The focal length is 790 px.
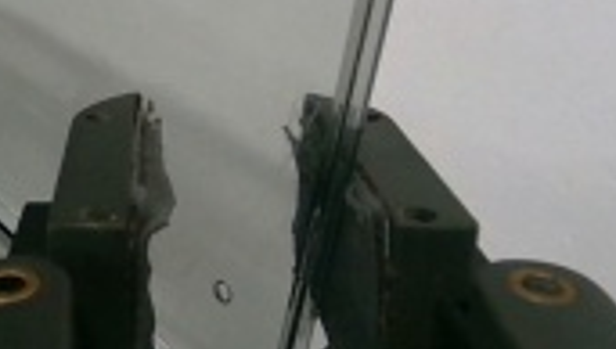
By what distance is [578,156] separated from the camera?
0.17 meters

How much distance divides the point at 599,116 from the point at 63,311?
0.13 m

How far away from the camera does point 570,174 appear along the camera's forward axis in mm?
165

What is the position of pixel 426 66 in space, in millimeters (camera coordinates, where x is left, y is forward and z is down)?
(-26, 186, -25)

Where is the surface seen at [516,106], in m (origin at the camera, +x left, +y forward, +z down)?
(-0.043, 0.175, -0.015)

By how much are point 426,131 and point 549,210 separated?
0.03 m

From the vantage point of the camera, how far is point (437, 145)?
0.572ft

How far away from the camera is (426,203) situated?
0.08 meters

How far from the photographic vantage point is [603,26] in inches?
7.10

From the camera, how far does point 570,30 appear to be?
0.18 m

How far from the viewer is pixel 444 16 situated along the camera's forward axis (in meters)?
0.19

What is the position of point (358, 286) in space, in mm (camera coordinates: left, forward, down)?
(-5, 81, 11)

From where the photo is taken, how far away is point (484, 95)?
0.18 meters

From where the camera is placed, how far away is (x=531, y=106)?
17.4cm
